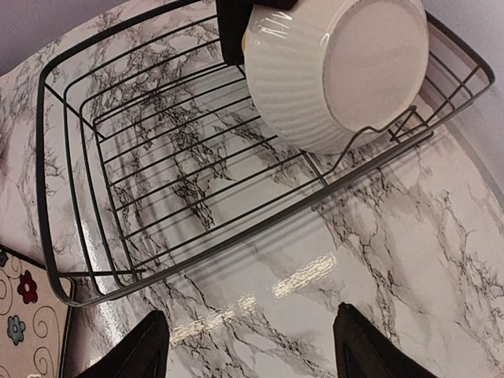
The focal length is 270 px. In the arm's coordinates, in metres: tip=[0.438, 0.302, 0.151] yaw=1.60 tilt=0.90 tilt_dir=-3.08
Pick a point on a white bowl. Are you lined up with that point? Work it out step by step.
White bowl: pixel (336, 67)
Spot straight below the gripper: (255, 314)
Error right in the picture ≈ 0.062 m
Error up in the picture ≈ 0.154 m
Picture right, in the arm's axes = (cos(yaw), sin(yaw)) = (cos(1.60), sin(1.60)) = (-0.029, 1.000)
Picture up, in the arm's axes = (-sin(yaw), cos(yaw)) = (-1.000, -0.029)
Move = error right · picture right + error up · picture up = 0.062 · (-0.029, 1.000) + 0.154 · (-1.000, -0.029) = (-0.156, 0.058) m
Goal = tip + move = (0.438, 0.302) + (-0.156, 0.058) = (0.282, 0.360) m
Distance to move = √((-0.156)² + 0.058²) = 0.166 m
Lined up (within 0.02 m)? 0.166 ≥ 0.02, so no
